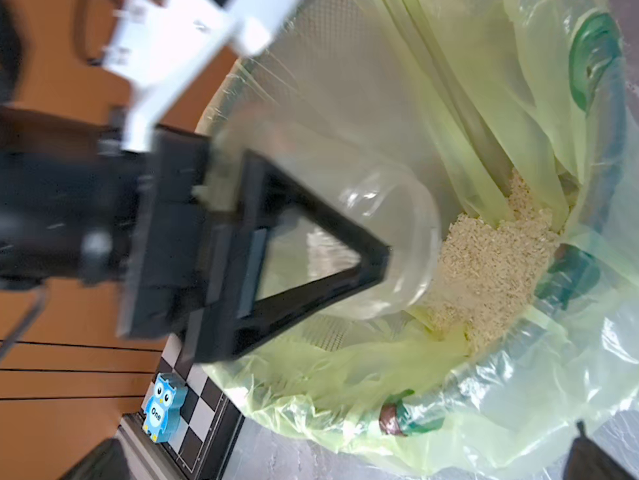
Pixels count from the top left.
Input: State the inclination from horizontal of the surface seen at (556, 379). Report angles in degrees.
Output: 68°
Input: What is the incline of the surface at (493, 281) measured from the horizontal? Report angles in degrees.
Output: 7°
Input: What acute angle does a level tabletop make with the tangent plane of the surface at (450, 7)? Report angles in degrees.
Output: 65°
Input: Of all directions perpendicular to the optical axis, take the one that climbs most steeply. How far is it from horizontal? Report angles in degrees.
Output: 41°
